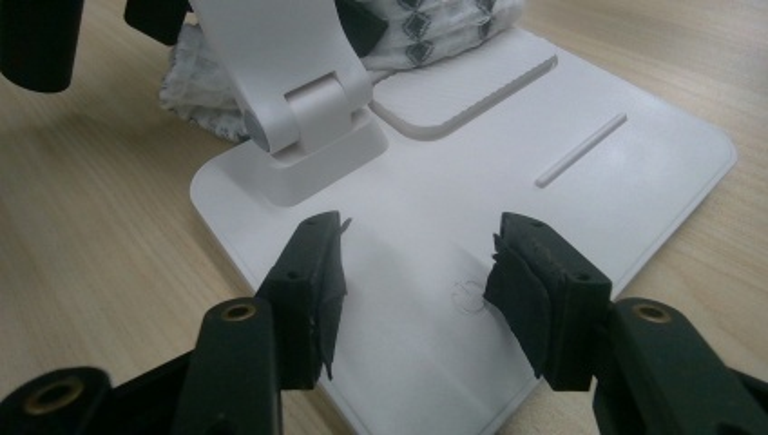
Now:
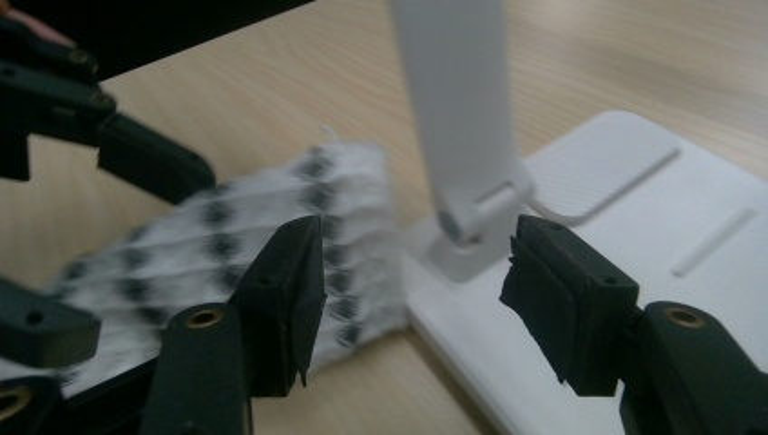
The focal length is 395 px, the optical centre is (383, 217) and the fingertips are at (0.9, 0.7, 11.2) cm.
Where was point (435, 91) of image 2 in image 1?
out of view
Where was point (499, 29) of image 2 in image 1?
out of view
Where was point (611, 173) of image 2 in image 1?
[480, 80]
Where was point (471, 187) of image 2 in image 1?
[281, 80]
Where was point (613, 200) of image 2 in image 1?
[480, 109]
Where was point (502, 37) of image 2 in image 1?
out of view
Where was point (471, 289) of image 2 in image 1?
[297, 212]
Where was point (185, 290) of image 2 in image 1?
out of view
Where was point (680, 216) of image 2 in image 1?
[550, 125]
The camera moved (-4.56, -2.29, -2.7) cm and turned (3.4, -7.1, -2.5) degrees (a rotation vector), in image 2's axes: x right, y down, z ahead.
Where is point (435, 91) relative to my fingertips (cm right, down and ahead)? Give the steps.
Match in image 1: out of view, so can't triangulate
Estimated depth ≈ 12.4 cm
Right of the camera = (x - centre x) × depth / focal length = (435 - 383) × 12.4 / 395 = 1.6 cm
Down from the camera = (y - centre y) × depth / focal length = (91 - 217) × 12.4 / 395 = -4.0 cm
From the fingertips = (right, down, depth) - fingertips = (1.6, -4.0, 12.4) - (0.9, 0.7, 11.2) = (0.7, -4.7, 1.2) cm
Between the fingers? no
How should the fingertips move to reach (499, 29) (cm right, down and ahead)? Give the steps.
Match in image 1: out of view, so can't triangulate
Estimated depth ≈ 12.2 cm
Right of the camera = (x - centre x) × depth / focal length = (499 - 383) × 12.2 / 395 = 3.6 cm
Down from the camera = (y - centre y) × depth / focal length = (29 - 217) × 12.2 / 395 = -5.8 cm
From the fingertips = (right, down, depth) - fingertips = (3.6, -5.8, 12.2) - (0.9, 0.7, 11.2) = (2.7, -6.5, 1.0) cm
Between the fingers? no
